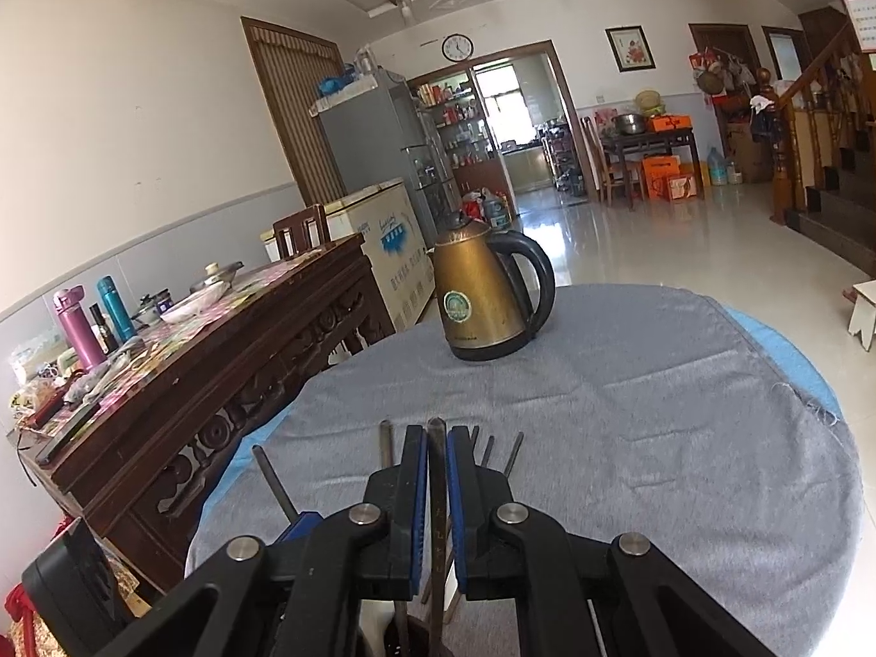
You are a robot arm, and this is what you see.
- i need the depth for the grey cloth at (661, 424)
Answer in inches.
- Looks like 15.1 in.
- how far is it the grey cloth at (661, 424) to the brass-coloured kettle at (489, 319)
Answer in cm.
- Looks like 31.1 cm.
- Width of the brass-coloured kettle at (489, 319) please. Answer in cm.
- The brass-coloured kettle at (489, 319): about 19.1 cm.
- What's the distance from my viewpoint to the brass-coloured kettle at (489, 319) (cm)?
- Approximately 61.4 cm.
